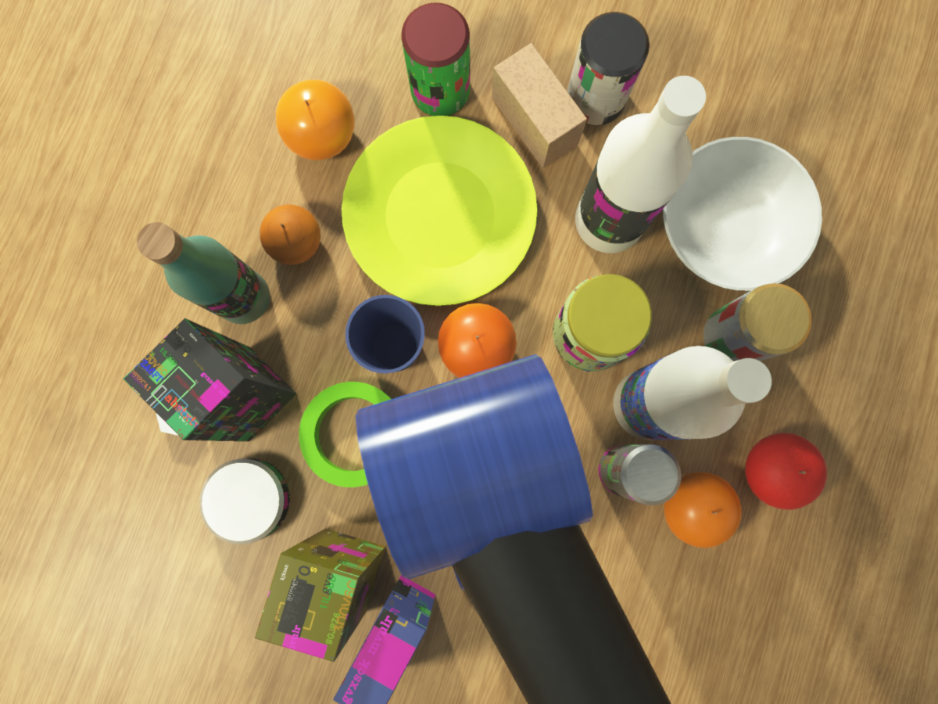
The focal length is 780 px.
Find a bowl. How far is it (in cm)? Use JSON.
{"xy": [744, 214], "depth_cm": 84.5}
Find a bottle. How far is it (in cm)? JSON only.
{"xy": [205, 273], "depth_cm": 67.6}
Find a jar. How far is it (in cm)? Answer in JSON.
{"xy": [602, 322], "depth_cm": 71.4}
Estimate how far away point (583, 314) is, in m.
0.71
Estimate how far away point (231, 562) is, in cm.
80.8
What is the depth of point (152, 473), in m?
0.82
